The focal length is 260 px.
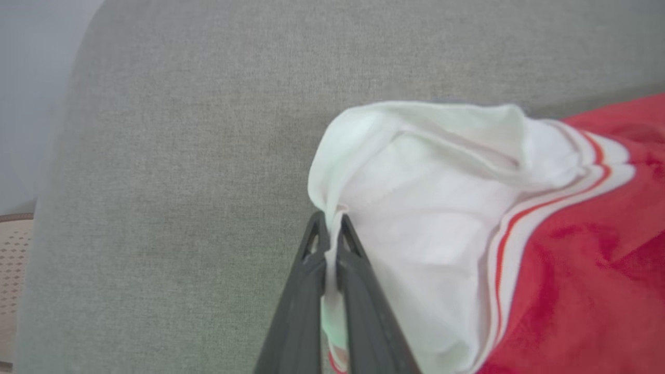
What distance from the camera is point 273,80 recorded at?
0.668 feet

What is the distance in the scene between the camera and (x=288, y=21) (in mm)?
211

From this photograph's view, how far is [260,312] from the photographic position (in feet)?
0.557

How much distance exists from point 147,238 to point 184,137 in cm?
8.1

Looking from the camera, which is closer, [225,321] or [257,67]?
[225,321]

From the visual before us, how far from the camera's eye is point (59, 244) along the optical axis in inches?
7.44

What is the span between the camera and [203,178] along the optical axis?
196 mm

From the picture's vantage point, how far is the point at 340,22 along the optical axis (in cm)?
21.2

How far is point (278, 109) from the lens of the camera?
0.203m

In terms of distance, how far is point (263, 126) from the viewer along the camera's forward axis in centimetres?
20.2

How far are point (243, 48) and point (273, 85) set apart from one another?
1.39 inches

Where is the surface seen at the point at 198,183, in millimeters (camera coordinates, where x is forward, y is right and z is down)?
(195, -102, 2)

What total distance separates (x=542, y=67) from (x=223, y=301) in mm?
294

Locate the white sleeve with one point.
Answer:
(426,208)

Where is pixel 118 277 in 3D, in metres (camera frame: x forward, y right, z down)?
(0.179, -0.153, 0.070)

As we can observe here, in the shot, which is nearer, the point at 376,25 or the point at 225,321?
the point at 225,321

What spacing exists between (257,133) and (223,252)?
9.2 cm
